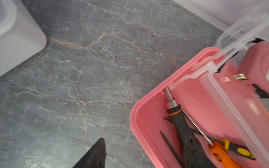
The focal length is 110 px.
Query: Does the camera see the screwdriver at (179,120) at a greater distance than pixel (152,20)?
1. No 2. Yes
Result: 1
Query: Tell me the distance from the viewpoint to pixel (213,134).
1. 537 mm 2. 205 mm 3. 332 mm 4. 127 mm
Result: 2
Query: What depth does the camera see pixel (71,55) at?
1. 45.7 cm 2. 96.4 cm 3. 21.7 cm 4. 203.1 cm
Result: 3
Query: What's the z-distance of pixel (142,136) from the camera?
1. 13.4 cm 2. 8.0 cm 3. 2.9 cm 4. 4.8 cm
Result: 1
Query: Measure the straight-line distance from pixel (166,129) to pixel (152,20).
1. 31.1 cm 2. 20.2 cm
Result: 2
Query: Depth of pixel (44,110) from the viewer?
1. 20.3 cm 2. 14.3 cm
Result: 1
